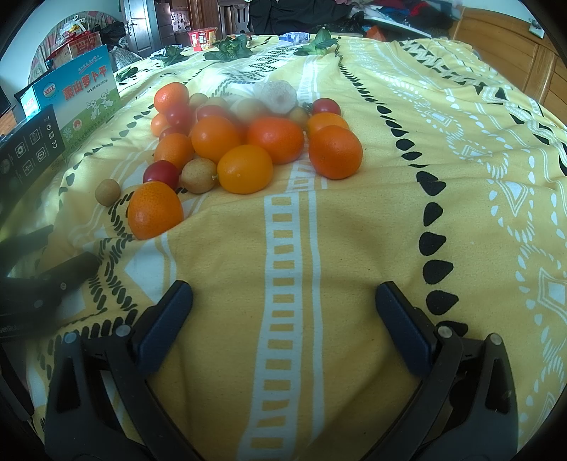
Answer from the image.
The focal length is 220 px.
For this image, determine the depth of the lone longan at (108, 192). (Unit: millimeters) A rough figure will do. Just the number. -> 131
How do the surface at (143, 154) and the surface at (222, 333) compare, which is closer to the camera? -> surface at (222, 333)
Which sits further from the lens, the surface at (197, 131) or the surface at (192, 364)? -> surface at (197, 131)
